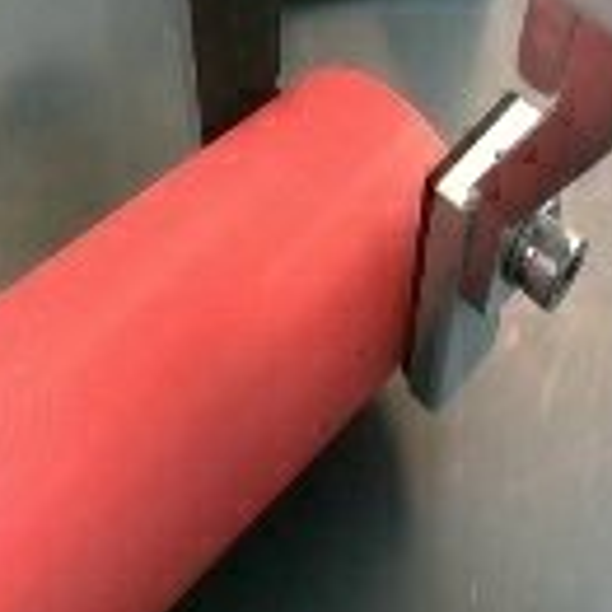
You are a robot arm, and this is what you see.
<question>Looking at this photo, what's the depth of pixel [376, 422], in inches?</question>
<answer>Estimated at 6.2 in.</answer>
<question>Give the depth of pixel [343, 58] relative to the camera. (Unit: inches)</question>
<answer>It's about 9.1 in away.</answer>
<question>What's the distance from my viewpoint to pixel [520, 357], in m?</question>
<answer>It's 0.169 m away.</answer>
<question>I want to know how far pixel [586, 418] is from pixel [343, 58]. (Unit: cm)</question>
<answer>I get 11.5 cm.</answer>
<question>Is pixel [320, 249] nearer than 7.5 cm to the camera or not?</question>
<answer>No</answer>
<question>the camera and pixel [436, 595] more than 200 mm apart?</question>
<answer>No</answer>
